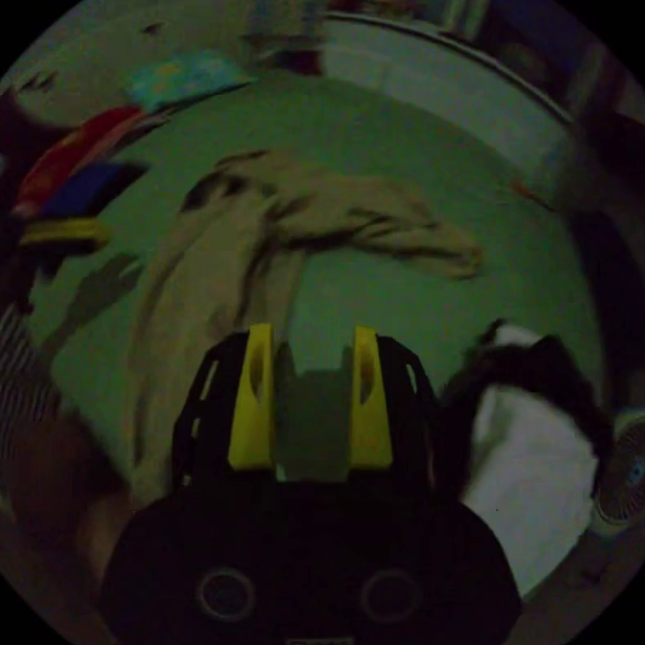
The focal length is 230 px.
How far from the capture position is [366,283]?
0.345 metres

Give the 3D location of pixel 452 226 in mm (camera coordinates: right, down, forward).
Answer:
(290, -216, 442)

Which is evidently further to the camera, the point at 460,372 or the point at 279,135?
the point at 279,135

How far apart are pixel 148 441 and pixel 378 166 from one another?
71.7cm

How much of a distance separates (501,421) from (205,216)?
0.507m

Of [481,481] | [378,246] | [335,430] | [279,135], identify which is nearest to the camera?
[481,481]

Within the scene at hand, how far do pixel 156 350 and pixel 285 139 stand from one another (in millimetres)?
600

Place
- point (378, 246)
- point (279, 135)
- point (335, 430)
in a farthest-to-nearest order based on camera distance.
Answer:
point (279, 135)
point (378, 246)
point (335, 430)

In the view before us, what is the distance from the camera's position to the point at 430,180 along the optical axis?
510 mm

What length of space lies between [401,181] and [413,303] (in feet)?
1.130

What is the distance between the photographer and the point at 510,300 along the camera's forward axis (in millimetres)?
386

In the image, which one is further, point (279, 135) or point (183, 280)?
point (279, 135)

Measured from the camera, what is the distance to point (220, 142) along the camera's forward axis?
48.0 centimetres

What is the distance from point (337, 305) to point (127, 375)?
32.0 cm

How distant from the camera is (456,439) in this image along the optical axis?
0.225 m

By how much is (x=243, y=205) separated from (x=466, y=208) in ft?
1.749

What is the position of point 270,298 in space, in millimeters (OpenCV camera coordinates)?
(-72, -34, 315)

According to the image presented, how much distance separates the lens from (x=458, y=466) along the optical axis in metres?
0.191

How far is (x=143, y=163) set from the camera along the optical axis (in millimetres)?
426

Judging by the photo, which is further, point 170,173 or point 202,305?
point 170,173

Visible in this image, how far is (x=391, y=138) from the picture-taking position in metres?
0.595

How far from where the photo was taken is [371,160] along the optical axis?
505mm

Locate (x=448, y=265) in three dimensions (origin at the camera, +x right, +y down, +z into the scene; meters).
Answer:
(0.237, -0.109, 0.389)
